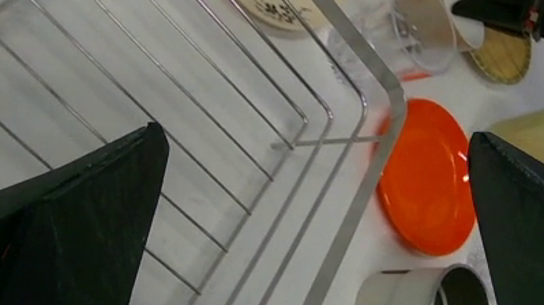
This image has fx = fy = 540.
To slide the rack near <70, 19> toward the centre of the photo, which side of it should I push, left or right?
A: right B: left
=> B
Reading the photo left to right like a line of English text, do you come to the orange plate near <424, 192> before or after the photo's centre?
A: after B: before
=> A
